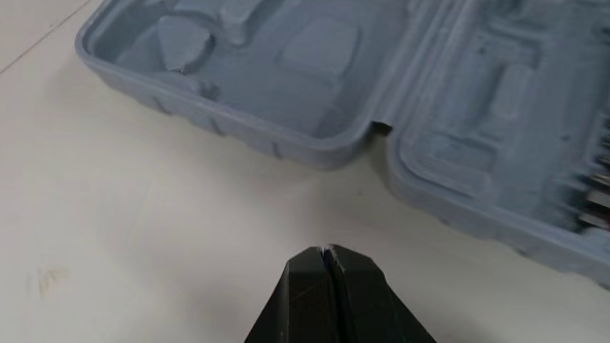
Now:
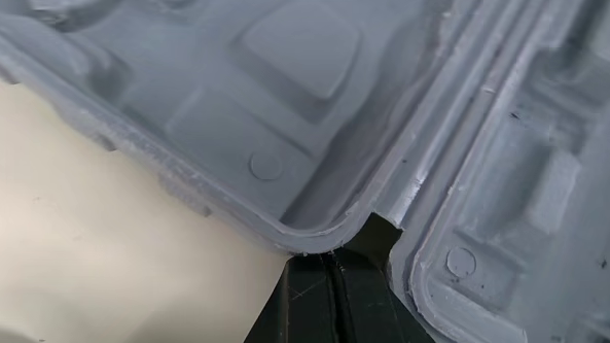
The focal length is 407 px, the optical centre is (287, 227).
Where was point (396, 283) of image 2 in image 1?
moved
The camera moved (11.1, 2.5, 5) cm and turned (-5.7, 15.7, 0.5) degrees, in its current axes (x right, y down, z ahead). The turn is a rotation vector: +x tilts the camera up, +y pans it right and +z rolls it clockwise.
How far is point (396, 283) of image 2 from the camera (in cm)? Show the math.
In image 1: it moved, so can't triangulate
Depth ~ 8.0 cm
